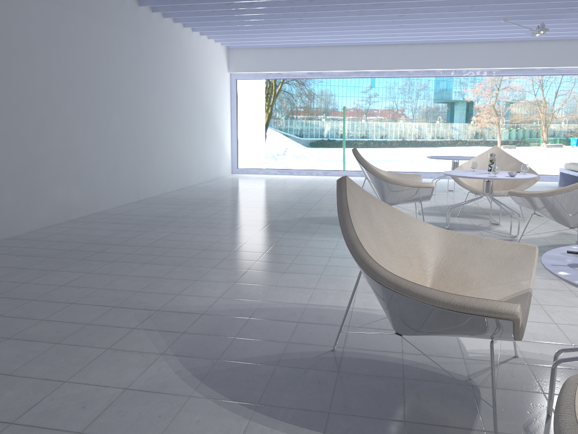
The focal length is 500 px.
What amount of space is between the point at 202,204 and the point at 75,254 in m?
2.58

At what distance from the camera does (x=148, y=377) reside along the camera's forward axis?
75.8 inches

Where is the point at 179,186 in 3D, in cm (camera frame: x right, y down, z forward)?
(-171, -48, 782)

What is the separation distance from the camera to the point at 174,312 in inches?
103

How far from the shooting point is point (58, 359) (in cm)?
207

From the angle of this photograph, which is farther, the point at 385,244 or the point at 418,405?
the point at 385,244

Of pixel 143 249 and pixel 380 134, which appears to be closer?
pixel 143 249

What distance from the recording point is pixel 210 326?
242 centimetres

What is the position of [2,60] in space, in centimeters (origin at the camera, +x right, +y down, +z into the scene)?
(-240, -131, 420)

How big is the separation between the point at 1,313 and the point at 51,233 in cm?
208

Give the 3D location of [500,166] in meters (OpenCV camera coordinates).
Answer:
(2.42, -0.57, 5.72)

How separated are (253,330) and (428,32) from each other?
7043 millimetres

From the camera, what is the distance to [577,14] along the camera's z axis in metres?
6.93

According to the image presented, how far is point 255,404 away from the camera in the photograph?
1.74 meters

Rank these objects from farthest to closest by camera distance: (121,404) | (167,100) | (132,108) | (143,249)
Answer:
(167,100) > (132,108) > (143,249) > (121,404)

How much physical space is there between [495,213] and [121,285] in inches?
169

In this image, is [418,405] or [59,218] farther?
[59,218]

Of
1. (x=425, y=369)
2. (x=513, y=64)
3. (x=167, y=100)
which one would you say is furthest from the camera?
(x=513, y=64)

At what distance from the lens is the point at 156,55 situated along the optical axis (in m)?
6.89

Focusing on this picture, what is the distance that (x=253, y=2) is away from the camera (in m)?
6.41

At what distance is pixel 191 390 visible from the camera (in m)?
1.83

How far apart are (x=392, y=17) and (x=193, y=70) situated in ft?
10.6

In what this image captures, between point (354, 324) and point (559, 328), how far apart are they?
992 millimetres
